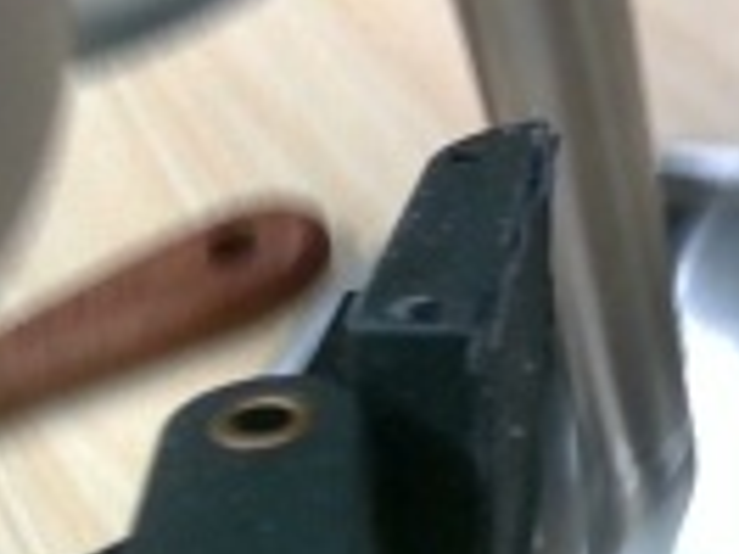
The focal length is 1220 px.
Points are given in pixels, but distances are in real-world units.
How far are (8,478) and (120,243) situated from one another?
0.053 meters

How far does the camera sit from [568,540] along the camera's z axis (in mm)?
196

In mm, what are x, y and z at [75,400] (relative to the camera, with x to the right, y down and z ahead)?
(-53, 22, 250)

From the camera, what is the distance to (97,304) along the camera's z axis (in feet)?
0.804

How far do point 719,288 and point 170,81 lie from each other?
148 millimetres

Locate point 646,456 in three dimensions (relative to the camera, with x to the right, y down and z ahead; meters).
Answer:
(0.042, 0.028, 0.186)

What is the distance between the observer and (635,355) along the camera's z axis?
0.166 m

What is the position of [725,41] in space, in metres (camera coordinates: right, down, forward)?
(0.080, -0.053, 0.263)

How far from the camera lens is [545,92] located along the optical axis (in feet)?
0.418

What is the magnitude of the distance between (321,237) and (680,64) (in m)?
0.088

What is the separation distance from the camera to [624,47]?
0.124 m

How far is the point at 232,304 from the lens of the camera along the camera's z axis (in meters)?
0.242

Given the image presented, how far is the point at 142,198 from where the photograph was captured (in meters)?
0.279

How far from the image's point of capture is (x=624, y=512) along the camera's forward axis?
193 mm

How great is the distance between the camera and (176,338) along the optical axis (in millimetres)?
243
